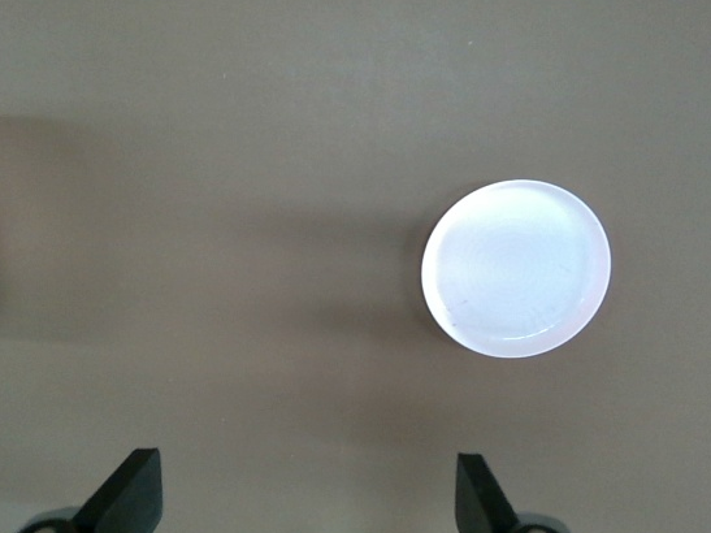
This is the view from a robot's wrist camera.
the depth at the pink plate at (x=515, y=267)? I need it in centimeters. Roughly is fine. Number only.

52

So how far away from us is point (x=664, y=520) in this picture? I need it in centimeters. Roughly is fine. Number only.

58

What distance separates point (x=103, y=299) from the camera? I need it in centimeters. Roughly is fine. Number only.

58

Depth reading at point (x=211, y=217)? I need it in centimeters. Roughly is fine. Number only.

54

